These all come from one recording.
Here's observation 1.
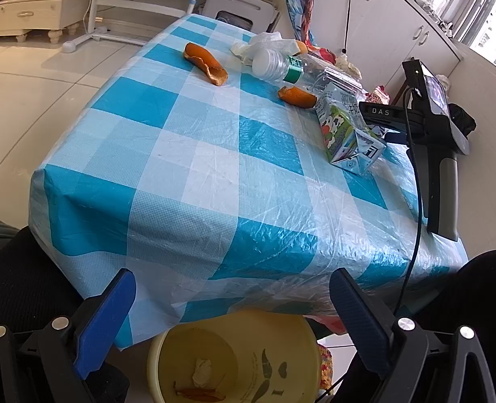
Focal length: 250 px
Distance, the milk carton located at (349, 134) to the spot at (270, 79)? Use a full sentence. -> The spot at (270, 79) lies at a distance from the milk carton located at (349, 134) of about 11.3 cm.
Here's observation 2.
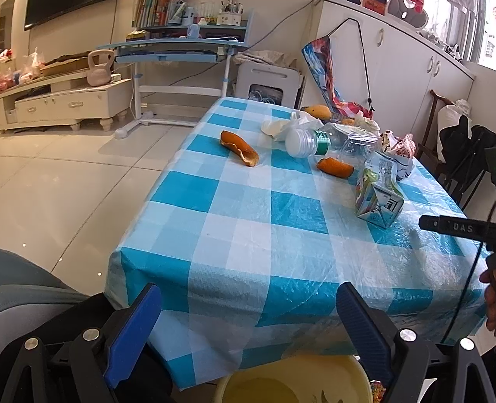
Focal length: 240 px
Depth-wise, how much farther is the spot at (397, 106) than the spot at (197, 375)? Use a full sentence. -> Along the depth axis, the spot at (397, 106) lies beyond the spot at (197, 375) by 96.2 cm.
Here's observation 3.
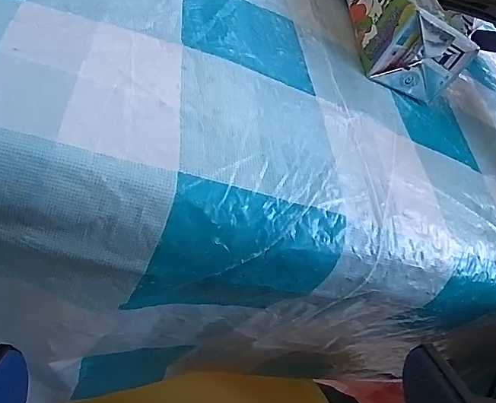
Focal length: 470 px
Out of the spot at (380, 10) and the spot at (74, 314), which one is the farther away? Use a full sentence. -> Of the pair the spot at (380, 10) and the spot at (74, 314), the one farther out is the spot at (380, 10).
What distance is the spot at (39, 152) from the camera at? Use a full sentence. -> In camera coordinates, the spot at (39, 152) has a depth of 10.0 cm.
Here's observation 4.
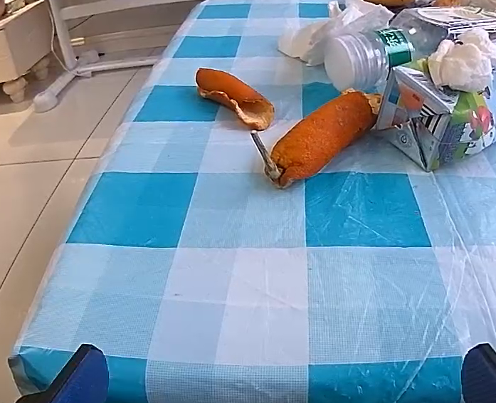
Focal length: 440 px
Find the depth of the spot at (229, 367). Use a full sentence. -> The spot at (229, 367) appears at a camera distance of 13.4 cm.
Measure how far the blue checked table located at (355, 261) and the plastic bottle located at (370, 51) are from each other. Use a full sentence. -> The blue checked table located at (355, 261) and the plastic bottle located at (370, 51) are 14.5 cm apart.
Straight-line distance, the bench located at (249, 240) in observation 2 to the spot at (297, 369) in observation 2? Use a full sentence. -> The distance from the bench located at (249, 240) in observation 2 to the spot at (297, 369) in observation 2 is 33.1 cm.
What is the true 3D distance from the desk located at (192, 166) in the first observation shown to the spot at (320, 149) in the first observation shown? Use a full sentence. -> Measured in 3D, the distance from the desk located at (192, 166) in the first observation shown to the spot at (320, 149) in the first observation shown is 13.6 cm.
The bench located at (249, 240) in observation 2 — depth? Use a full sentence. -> Looking through the camera, the bench located at (249, 240) in observation 2 is about 17.7 cm away.
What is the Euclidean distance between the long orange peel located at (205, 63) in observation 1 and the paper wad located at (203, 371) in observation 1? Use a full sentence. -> A straight line from the long orange peel located at (205, 63) in observation 1 to the paper wad located at (203, 371) in observation 1 would be 49.0 cm long.
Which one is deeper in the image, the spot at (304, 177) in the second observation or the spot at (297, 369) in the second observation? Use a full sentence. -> Given the spot at (297, 369) in the second observation and the spot at (304, 177) in the second observation, the farther one from the lens is the spot at (297, 369) in the second observation.
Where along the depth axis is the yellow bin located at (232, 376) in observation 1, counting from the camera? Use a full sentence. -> Judging by eye, the yellow bin located at (232, 376) in observation 1 is 39.0 cm from the camera.
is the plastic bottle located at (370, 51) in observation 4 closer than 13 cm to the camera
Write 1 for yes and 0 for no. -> 0
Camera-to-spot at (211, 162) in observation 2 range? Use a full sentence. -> The spot at (211, 162) in observation 2 appears at a camera distance of 26.5 cm.
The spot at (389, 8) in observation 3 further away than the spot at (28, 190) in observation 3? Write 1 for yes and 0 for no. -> 1
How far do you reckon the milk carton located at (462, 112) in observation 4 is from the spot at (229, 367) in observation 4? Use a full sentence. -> The milk carton located at (462, 112) in observation 4 and the spot at (229, 367) in observation 4 are 15.4 cm apart.
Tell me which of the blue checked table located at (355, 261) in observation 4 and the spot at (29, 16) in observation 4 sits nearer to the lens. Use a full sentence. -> Comparing the blue checked table located at (355, 261) in observation 4 with the spot at (29, 16) in observation 4, the nearer to the camera is the blue checked table located at (355, 261) in observation 4.
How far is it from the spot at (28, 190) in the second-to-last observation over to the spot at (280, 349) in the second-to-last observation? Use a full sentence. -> Taking depth into account, the spot at (28, 190) in the second-to-last observation and the spot at (280, 349) in the second-to-last observation are 13.9 cm apart.
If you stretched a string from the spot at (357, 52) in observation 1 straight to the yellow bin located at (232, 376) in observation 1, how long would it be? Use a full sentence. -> The distance from the spot at (357, 52) in observation 1 to the yellow bin located at (232, 376) in observation 1 is 148.3 cm.
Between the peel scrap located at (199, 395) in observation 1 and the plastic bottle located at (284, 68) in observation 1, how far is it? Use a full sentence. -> Taking depth into account, the plastic bottle located at (284, 68) in observation 1 and the peel scrap located at (199, 395) in observation 1 are 52.5 cm apart.
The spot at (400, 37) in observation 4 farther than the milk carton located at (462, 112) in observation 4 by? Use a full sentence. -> How much farther the spot at (400, 37) in observation 4 is than the milk carton located at (462, 112) in observation 4 from the camera: 6.6 cm.
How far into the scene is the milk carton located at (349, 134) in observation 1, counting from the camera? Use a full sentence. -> The camera is separated from the milk carton located at (349, 134) in observation 1 by 20.0 cm.
